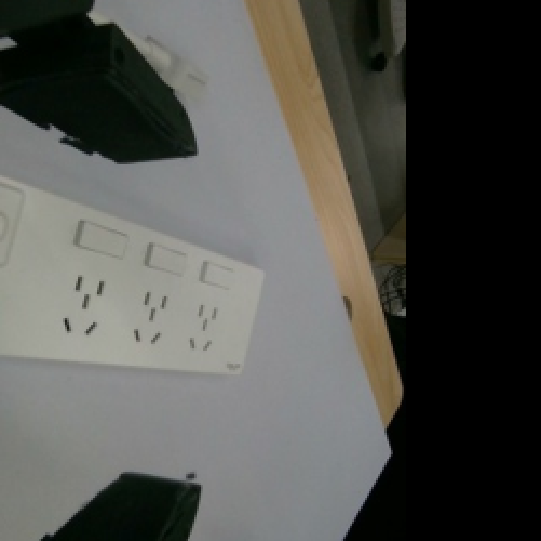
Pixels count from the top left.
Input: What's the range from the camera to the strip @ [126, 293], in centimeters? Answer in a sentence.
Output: The strip @ [126, 293] has a depth from the camera of 21.8 centimetres.
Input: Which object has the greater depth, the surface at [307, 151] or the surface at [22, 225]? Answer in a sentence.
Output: Of the surface at [307, 151] and the surface at [22, 225], the camera is farther from the surface at [307, 151].
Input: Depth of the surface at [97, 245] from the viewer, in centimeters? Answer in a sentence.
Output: Measured from the camera, the surface at [97, 245] is 20.4 centimetres away.
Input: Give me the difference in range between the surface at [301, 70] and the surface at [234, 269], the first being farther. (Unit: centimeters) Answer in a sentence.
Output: Along the optical axis, the surface at [301, 70] lies beyond the surface at [234, 269] by 9.2 centimetres.
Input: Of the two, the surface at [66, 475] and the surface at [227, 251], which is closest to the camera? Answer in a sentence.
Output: Between the surface at [227, 251] and the surface at [66, 475], the nearer to the camera turns out to be the surface at [66, 475].
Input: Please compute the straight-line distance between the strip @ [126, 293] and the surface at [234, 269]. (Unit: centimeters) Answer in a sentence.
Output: A string stretched from the strip @ [126, 293] to the surface at [234, 269] would measure 8.8 centimetres.
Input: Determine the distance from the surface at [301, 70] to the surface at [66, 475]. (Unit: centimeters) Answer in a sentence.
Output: The 3D distance between the surface at [301, 70] and the surface at [66, 475] comes to 40.0 centimetres.
